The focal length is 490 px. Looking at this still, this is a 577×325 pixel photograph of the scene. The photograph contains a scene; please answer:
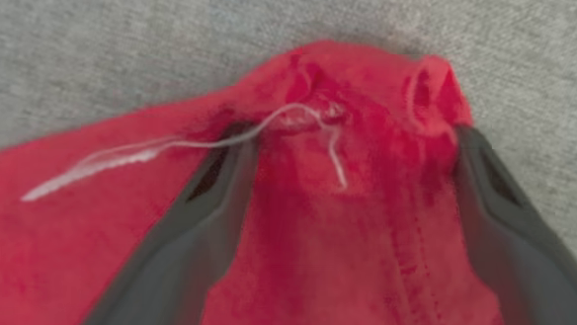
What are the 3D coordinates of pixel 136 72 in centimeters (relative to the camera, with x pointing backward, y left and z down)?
(-9.2, 2.8, -1.7)

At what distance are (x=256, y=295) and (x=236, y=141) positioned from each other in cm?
3.5

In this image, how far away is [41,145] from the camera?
0.10 m

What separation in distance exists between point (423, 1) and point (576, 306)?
53mm

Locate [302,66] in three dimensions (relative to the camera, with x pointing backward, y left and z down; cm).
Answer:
(-8.7, -0.3, -1.7)

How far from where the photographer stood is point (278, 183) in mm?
101

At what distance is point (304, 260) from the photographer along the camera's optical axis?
0.10 metres

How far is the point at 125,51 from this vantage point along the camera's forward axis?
0.09 metres

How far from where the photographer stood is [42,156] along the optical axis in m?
0.10

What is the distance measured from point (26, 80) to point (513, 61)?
9.1cm

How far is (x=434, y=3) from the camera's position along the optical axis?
0.267 feet

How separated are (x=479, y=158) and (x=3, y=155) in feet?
0.30

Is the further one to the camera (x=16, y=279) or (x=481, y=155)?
(x=16, y=279)

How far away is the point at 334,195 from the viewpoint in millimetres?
100

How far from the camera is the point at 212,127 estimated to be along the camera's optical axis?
0.10 m
